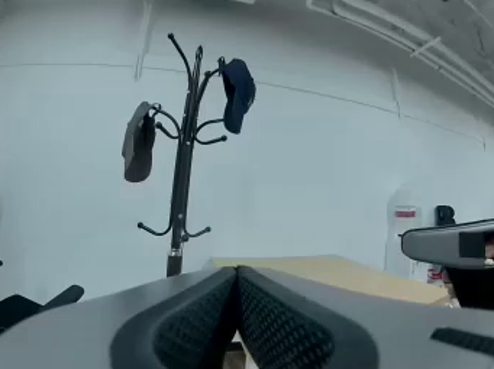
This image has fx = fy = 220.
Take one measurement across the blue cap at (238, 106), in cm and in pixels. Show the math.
Actual size ≈ 27.7 cm
Edges: (237, 59), (239, 132)
Size in pixels = sqrt((239 - 237)^2 + (132 - 59)^2) = 73 px
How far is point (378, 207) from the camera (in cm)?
190.4
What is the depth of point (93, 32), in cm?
162.9
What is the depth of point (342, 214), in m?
1.805
